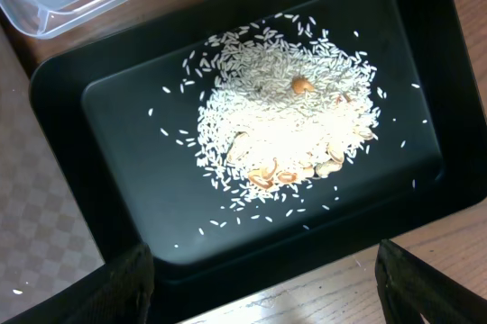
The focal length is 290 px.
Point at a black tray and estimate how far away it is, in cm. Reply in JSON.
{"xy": [136, 135], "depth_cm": 21.8}
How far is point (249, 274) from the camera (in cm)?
21.8
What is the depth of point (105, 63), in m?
0.198
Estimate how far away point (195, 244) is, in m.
0.229
